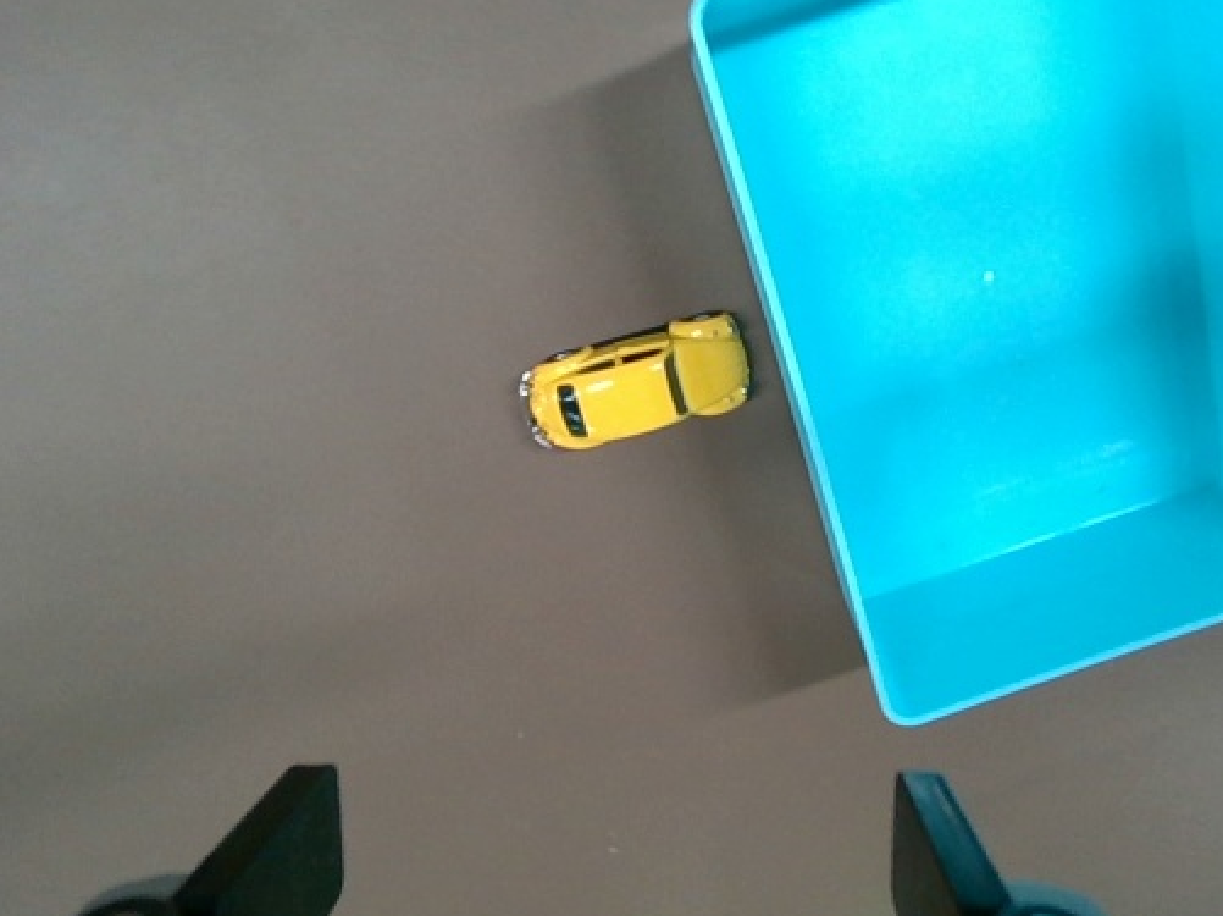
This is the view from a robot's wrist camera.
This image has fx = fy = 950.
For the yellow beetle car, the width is 5cm.
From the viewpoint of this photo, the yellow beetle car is 44cm away.
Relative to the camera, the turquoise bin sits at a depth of 45cm.
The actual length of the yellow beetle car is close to 11cm.
